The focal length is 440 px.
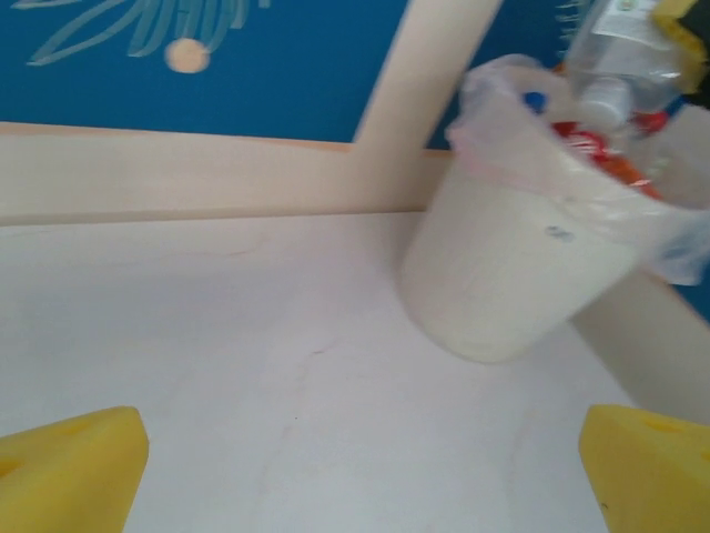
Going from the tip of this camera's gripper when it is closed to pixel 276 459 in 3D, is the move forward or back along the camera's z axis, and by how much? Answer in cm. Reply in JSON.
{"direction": "forward", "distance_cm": 31.9}

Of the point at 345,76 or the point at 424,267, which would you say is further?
the point at 424,267

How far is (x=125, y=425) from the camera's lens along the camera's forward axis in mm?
87

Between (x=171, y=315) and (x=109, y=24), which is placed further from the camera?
(x=171, y=315)

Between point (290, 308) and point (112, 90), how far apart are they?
297mm

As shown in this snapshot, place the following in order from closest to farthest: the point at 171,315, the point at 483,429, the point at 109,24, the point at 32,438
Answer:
the point at 32,438
the point at 109,24
the point at 171,315
the point at 483,429

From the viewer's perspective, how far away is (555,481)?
0.50 meters

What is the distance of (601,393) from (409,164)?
1.452 feet

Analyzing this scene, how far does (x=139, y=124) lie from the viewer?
464 millimetres

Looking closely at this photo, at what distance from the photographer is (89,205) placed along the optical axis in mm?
510

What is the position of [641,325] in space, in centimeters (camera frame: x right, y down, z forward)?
(45.7, 9.6, 69.1)

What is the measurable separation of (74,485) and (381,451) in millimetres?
418

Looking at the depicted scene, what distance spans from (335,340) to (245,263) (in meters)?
0.15

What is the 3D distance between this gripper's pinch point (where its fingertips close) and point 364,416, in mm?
401

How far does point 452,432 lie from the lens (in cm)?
49.8

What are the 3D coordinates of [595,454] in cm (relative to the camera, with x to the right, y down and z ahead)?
(4.9, 3.9, 8.9)

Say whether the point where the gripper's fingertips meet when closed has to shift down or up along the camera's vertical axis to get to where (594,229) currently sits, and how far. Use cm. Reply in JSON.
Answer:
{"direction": "up", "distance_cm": 6.9}

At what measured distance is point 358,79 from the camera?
532 millimetres

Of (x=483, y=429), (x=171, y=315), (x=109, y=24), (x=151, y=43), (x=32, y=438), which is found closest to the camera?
(x=32, y=438)

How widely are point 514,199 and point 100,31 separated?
41.1 cm

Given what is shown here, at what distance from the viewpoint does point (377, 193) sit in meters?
0.71

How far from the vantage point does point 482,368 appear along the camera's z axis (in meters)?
0.58

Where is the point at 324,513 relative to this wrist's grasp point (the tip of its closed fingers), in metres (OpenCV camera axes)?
(-0.030, 0.190, 0.301)

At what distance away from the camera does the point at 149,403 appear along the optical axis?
40.5 cm

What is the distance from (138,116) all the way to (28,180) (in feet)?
0.45

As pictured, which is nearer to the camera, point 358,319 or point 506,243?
point 506,243

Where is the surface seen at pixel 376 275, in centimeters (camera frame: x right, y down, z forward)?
(3.0, 1.5, 63.0)
